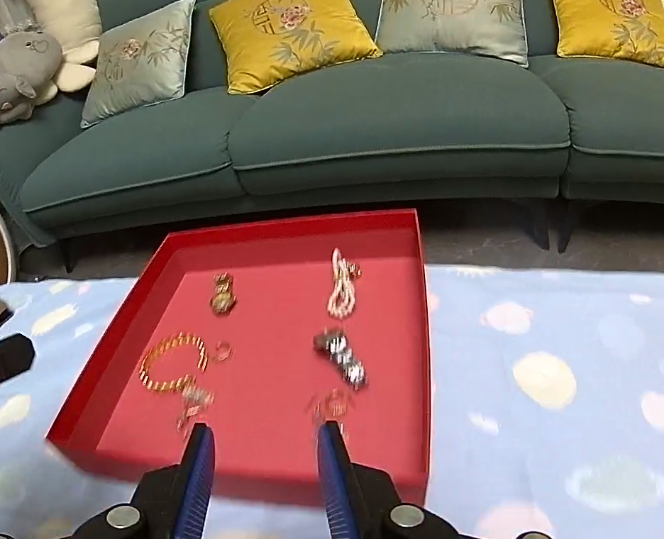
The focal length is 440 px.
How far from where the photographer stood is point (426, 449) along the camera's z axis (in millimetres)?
193

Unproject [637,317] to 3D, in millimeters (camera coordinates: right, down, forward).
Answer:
(250, 29, 289)

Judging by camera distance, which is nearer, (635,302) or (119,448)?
(119,448)

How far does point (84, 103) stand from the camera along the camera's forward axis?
1.282 m

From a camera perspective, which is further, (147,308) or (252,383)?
(147,308)

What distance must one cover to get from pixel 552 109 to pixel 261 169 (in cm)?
61.0

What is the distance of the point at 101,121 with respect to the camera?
4.027 ft

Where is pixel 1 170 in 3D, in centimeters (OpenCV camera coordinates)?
(-96.2, -33.2, 100.6)

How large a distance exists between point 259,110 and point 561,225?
0.745 m

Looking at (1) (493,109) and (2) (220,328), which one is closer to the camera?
(2) (220,328)

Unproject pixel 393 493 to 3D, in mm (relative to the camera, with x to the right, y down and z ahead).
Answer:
(15, 48, 86)

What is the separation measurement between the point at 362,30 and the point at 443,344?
1.054 metres

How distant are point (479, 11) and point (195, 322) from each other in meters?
1.061

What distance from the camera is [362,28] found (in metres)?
1.087

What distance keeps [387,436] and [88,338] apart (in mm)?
301

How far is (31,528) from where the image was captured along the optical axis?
0.708ft

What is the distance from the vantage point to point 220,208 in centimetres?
100.4

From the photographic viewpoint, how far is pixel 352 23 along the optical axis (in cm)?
107.4

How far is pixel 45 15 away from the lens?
128.1cm

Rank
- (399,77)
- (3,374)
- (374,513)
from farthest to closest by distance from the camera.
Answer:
1. (399,77)
2. (3,374)
3. (374,513)

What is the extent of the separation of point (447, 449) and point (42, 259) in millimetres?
1589

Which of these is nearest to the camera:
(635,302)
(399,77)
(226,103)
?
(635,302)

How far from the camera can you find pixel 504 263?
95.6 cm
